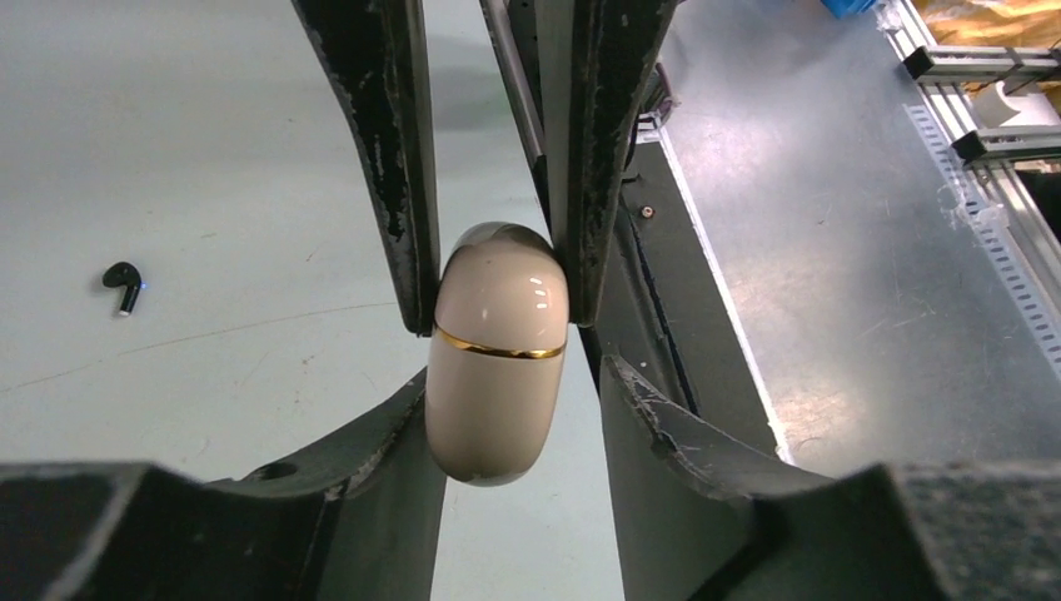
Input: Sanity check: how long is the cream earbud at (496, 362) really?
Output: Approx. 1.7 inches.
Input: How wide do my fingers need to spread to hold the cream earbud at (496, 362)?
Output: Approx. 0.8 inches.
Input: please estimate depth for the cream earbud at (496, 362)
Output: Approx. 3.2 inches.
